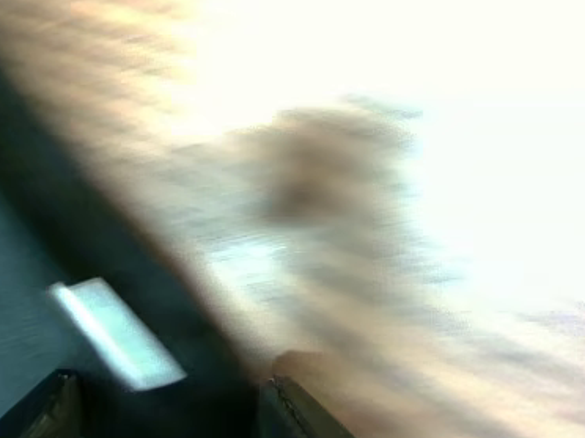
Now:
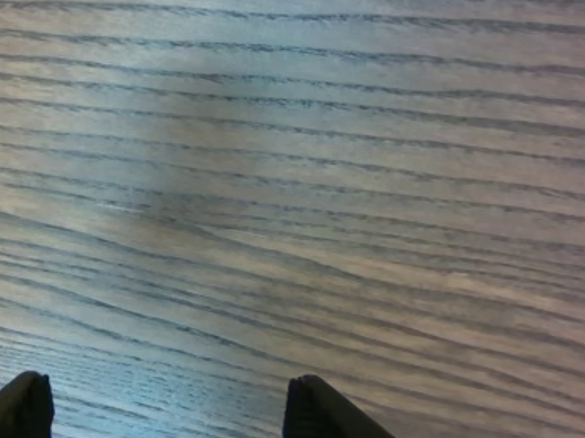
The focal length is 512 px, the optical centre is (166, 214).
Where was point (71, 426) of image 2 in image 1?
out of view
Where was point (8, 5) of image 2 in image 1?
out of view
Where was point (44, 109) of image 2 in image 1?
out of view
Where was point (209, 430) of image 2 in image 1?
out of view
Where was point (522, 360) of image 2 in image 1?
out of view
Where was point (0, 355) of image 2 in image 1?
out of view
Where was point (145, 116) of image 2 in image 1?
out of view
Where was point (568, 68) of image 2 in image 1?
out of view
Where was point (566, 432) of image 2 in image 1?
out of view
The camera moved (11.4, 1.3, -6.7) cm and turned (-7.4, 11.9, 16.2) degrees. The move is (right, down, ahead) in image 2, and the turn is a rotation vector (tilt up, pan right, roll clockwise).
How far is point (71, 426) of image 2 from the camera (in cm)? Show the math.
Same point in image 1: out of view, so can't triangulate
Estimated depth: about 18.9 cm
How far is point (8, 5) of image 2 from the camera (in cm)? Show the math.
Same point in image 1: out of view, so can't triangulate
Estimated depth: about 16.3 cm
